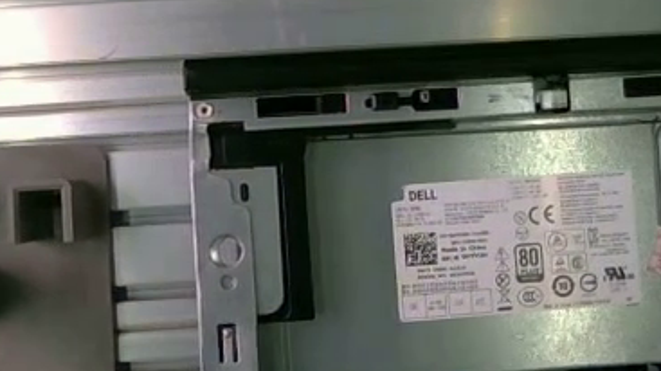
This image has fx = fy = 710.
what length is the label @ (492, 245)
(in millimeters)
77
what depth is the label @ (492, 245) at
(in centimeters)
22.2
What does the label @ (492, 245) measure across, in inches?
1.6
